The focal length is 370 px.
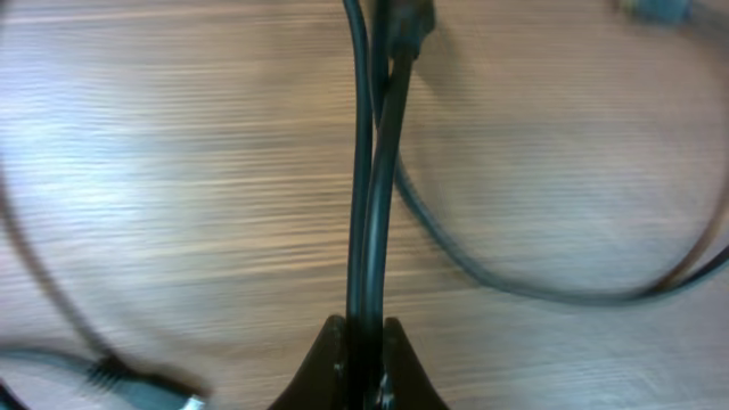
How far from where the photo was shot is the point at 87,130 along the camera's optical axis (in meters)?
0.145

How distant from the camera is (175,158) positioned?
150mm

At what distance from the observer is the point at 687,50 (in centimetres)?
17.8

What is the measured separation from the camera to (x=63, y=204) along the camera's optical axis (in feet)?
0.476

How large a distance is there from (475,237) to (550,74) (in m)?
0.083

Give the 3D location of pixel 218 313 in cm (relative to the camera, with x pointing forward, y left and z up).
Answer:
(15.4, 6.2, -4.5)

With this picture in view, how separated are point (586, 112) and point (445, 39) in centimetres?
7.5

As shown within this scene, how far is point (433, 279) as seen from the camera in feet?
0.542

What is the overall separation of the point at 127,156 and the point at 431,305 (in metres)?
0.142

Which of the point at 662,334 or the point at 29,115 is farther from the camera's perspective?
the point at 662,334

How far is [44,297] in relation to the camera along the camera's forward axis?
0.145 m

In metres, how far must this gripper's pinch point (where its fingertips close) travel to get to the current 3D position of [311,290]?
0.067

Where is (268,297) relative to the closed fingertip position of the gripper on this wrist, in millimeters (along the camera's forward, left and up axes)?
(61, 40, -5)

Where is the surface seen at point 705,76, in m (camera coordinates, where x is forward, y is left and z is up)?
(0.179, -0.167, 0.063)

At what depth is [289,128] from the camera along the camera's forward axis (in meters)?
0.155

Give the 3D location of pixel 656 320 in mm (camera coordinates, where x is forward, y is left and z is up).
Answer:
(180, -144, -57)

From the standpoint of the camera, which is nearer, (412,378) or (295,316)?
(412,378)

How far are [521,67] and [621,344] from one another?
0.142m

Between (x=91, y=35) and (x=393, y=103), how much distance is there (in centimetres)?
12.6

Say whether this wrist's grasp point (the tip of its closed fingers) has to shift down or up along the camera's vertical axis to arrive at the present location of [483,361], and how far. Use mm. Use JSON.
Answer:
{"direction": "down", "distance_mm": 38}

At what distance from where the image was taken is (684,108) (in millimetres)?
178

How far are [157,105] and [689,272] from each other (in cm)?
25.9

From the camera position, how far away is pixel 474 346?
0.553 ft

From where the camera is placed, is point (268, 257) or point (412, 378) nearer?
point (412, 378)

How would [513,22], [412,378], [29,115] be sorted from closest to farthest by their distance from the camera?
[412,378] → [29,115] → [513,22]

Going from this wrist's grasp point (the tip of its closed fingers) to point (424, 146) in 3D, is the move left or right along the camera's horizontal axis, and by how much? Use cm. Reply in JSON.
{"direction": "right", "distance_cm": 2.7}

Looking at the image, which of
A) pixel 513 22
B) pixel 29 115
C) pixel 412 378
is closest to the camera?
pixel 412 378
